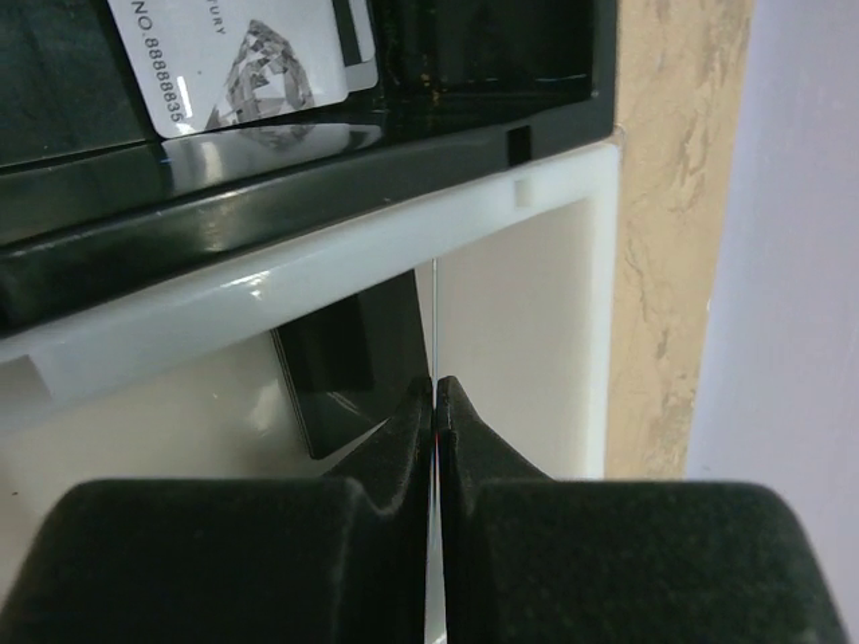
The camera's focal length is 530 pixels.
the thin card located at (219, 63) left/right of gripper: left
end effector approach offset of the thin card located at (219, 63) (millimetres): 47
